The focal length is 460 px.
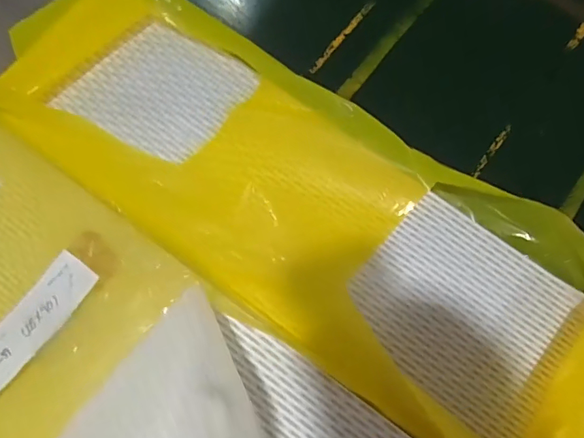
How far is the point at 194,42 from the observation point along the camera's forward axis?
68.0 centimetres

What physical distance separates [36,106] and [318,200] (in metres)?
0.390

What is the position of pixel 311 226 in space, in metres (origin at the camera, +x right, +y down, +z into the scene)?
(0.026, 0.012, 0.577)

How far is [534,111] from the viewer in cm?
70.7

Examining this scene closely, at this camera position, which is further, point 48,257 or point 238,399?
point 48,257

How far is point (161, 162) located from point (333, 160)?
220 millimetres

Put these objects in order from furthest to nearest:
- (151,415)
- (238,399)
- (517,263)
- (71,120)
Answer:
(71,120) → (517,263) → (151,415) → (238,399)

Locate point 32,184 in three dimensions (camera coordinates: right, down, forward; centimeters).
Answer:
(-31.9, -3.9, 60.3)

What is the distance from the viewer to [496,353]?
52.5 centimetres

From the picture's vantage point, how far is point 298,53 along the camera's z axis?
3.187 ft

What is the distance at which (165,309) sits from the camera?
52.6 cm

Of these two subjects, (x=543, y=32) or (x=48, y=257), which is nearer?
(x=48, y=257)

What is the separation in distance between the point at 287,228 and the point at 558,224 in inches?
12.55

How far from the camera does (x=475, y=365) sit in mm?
521

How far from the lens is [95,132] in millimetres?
633

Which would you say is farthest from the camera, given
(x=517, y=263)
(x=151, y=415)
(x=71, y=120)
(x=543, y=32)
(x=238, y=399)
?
(x=543, y=32)

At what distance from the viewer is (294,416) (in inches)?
19.98

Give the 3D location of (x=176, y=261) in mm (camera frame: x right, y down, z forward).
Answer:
(-134, 52, 548)

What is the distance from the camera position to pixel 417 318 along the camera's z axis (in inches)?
21.38

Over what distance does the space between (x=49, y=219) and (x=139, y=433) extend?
11.05 inches

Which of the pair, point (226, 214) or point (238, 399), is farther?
point (226, 214)

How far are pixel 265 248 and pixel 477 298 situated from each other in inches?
10.51

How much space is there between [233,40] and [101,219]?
30.3 cm
